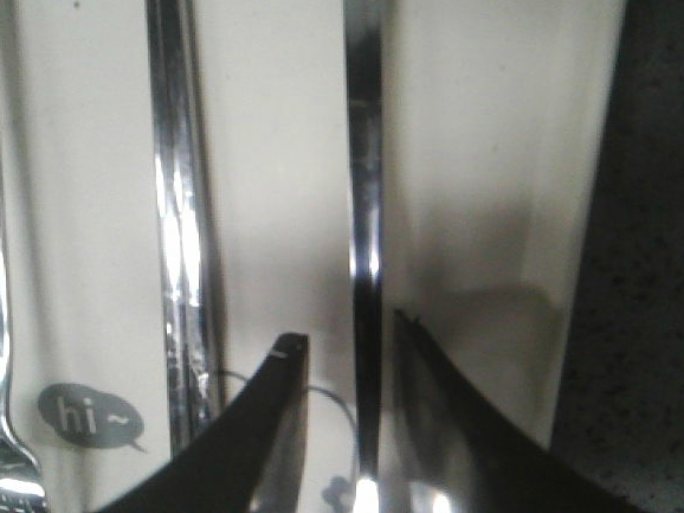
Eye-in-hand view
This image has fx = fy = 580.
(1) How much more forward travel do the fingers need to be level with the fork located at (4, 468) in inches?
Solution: 0.8 inches
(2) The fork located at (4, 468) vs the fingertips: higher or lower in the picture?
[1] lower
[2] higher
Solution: 1
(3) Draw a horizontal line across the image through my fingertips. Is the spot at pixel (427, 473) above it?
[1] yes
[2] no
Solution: 2
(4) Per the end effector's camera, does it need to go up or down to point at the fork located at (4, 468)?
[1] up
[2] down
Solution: 2
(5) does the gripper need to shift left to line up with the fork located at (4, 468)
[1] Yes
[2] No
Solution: 1
